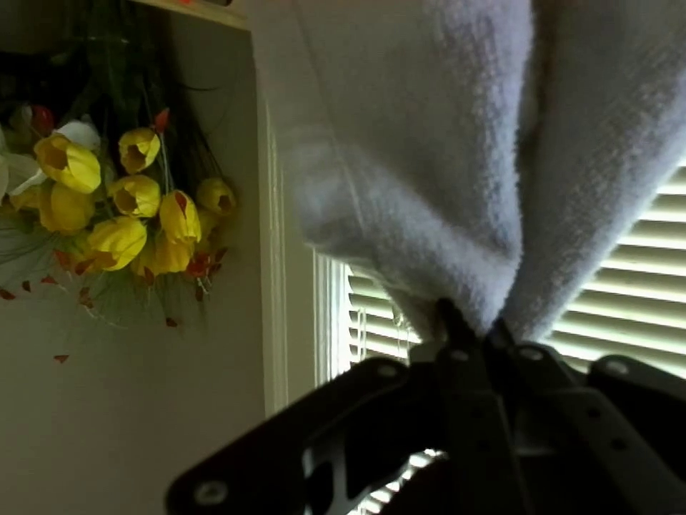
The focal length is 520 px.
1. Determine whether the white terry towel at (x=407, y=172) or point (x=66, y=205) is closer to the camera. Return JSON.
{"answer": "white terry towel at (x=407, y=172)"}
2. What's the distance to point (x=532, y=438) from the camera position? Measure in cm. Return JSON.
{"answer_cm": 10.6}
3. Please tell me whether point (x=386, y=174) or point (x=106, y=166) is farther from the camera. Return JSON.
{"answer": "point (x=106, y=166)"}
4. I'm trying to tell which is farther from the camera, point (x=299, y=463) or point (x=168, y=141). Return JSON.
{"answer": "point (x=168, y=141)"}
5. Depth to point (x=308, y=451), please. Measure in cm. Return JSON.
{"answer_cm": 9.4}
